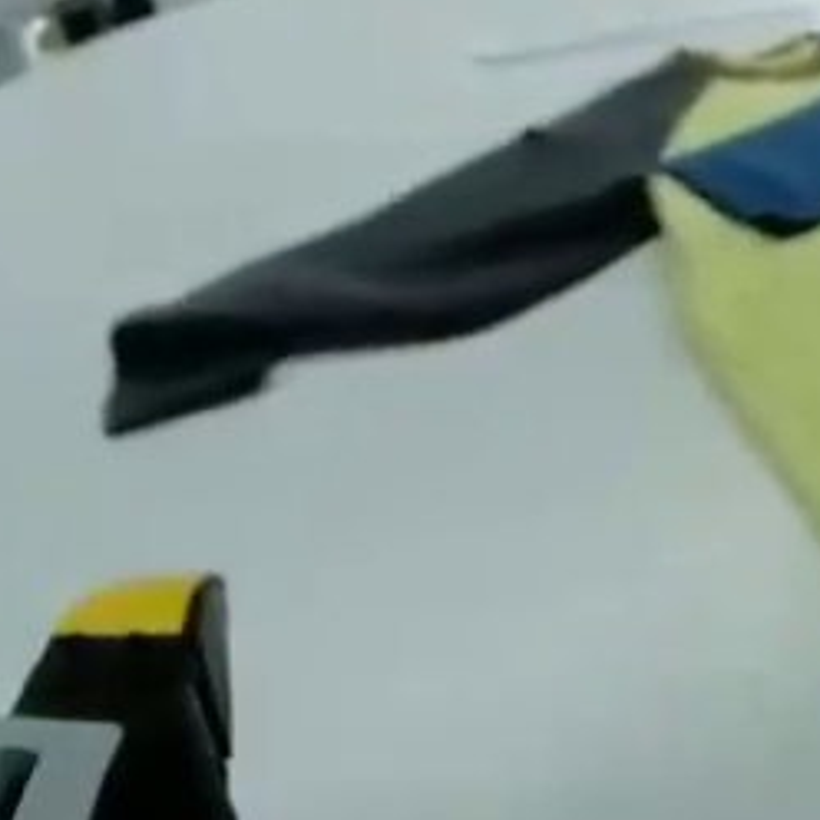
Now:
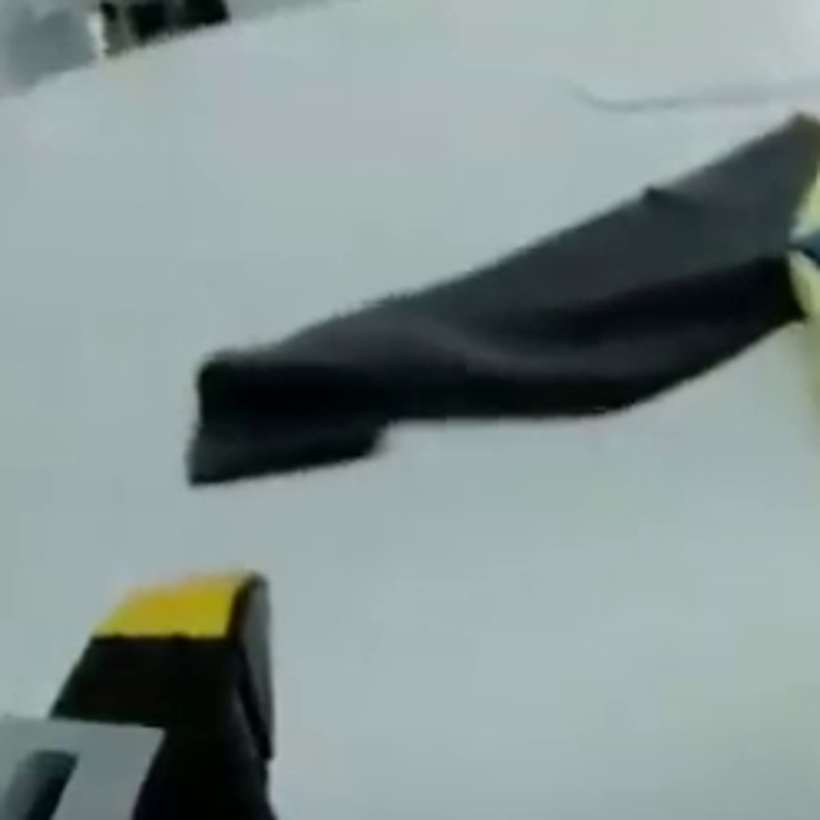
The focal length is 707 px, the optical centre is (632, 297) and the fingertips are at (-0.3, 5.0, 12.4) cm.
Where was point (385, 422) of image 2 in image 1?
[277, 359]
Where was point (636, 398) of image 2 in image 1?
[501, 317]
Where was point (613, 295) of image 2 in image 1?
[484, 228]
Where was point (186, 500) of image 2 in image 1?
[103, 452]
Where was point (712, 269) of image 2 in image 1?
[576, 195]
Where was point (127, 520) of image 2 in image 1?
[52, 479]
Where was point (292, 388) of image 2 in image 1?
[195, 337]
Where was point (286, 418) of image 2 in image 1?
[189, 364]
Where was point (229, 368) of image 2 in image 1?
[140, 326]
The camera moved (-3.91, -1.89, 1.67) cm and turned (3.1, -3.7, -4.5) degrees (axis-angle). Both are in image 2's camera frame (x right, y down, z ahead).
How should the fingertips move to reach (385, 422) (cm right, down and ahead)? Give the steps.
Match in image 1: (277, 359)
Lens distortion: too large to triangulate
Depth by eye ≈ 26.9 cm
Right of the camera ≈ -9.9 cm
Down from the camera ≈ 5.0 cm
Offset = (right, down, depth) - fingertips = (-9.9, 5.0, 26.9) - (-0.3, 5.0, 12.4) = (-9.6, 0.0, 14.5) cm
Between the fingers? no
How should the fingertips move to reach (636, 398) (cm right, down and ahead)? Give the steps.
Match in image 1: (501, 317)
Lens distortion: small
Corrected for the turn = (501, 317) rotated by (-3.1, 3.7, 4.5) degrees = (545, 346)
Parallax in x = 545 - 636 = -91 px
Pixels from centre = 545 - 632 = -87 px
Depth = (focal length * move right - pixels from centre * move ahead) / parallax = (707 * (-3.91) - (-87) * 1.67) / (-91) = (-2764.37 - (-145.29)) / (-91) = -2619.08 / (-91) = 28.8 cm
Right of the camera = (x - centre x) * depth / focal length = (636 - 632) * 28.8 / 707 = 0.2 cm
Down from the camera = (y - centre y) * depth / focal length = (398 - 297) * 28.8 / 707 = 4.1 cm
Offset = (right, down, depth) - fingertips = (0.2, 4.1, 28.8) - (-0.3, 5.0, 12.4) = (0.5, -0.9, 16.4) cm
Between the fingers? no
